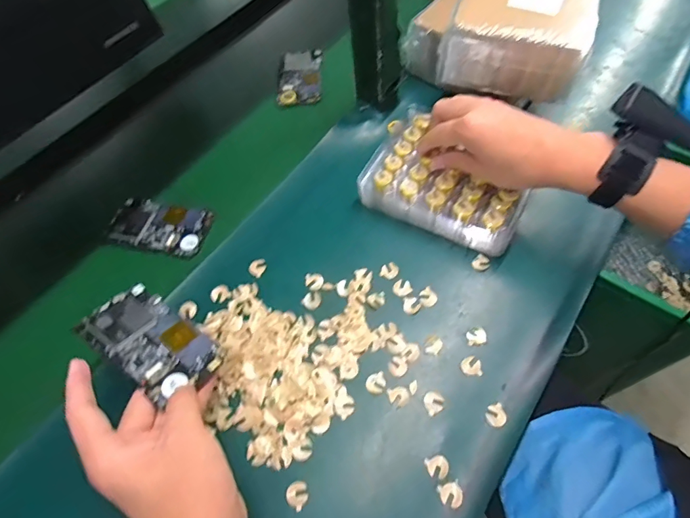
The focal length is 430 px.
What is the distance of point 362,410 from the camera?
0.387m

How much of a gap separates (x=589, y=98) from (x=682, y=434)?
0.906 m

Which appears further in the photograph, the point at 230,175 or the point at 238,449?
the point at 230,175

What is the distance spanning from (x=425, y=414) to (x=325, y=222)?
0.236 m

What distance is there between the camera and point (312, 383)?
40.1cm

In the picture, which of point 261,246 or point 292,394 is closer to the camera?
point 292,394

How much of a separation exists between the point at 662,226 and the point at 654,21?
53.8 centimetres

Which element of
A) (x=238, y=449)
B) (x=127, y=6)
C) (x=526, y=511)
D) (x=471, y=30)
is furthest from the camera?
(x=127, y=6)

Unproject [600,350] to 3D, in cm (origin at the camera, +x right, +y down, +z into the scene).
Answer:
(45.2, 16.1, 74.9)

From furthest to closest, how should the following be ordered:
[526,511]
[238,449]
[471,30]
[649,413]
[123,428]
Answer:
[649,413] → [526,511] → [471,30] → [238,449] → [123,428]

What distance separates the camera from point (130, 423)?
32.7 cm

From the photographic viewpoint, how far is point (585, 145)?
0.368 m

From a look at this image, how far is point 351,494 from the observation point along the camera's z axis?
1.173 feet

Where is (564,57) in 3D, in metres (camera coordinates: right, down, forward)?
(0.216, -0.197, 0.417)

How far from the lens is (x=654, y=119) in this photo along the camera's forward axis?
35.4 centimetres

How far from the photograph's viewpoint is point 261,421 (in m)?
0.388

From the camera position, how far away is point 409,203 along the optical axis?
465 mm

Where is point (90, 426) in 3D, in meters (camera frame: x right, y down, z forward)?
(-0.174, 0.114, 0.301)

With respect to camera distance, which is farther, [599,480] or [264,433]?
[599,480]

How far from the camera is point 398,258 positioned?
46.9 centimetres

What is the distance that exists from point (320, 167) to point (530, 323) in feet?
0.985

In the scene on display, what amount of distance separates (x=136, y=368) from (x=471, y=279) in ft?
1.056

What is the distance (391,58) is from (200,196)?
1.109ft
